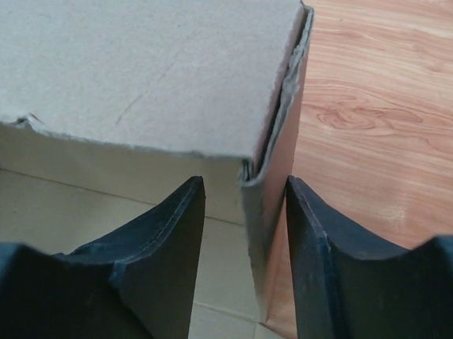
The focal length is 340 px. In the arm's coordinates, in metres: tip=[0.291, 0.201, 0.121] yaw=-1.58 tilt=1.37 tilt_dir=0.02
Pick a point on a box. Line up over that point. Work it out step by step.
Box: at (98, 91)
Where the gripper would land: (229, 187)
Error right in the image ≈ -0.032 m
Error up in the image ≈ 0.012 m
Image right, in the arm's axes = (cos(yaw), sin(yaw)) = (cos(-1.58), sin(-1.58)) = (-0.009, -1.000)
Image up, in the arm's axes = (-sin(yaw), cos(yaw)) = (1.000, -0.009)
Move = error right × image right + error up × image up = -0.032 × (-0.009, -1.000) + 0.012 × (1.000, -0.009) = (0.012, 0.032) m
Goal = tip + move = (0.291, 0.201) + (0.012, 0.032) = (0.303, 0.233) m
Length of the move = √(0.012² + 0.032²) = 0.034 m
Lined up already (within 0.02 m)? 0.034 ≥ 0.02, so no
